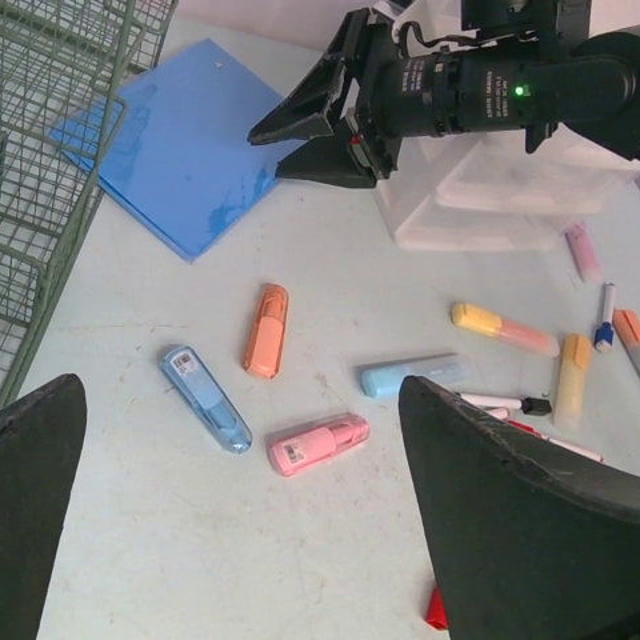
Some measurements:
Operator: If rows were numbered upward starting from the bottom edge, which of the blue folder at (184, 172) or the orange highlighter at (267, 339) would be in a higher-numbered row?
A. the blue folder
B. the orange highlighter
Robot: A
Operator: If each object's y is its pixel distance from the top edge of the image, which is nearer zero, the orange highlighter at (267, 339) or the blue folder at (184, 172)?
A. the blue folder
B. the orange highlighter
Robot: A
